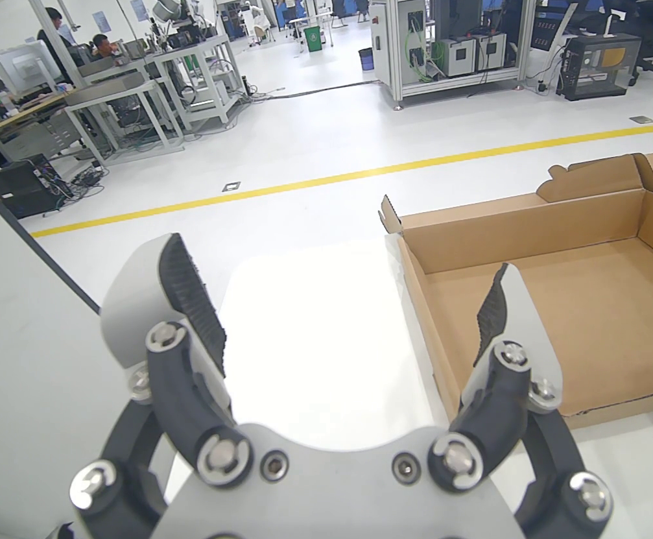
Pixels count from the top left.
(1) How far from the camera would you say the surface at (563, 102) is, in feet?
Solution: 7.4 feet.
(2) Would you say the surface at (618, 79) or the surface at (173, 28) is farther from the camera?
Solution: The surface at (173, 28).
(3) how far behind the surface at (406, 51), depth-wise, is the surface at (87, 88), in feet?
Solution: 1.3 feet.
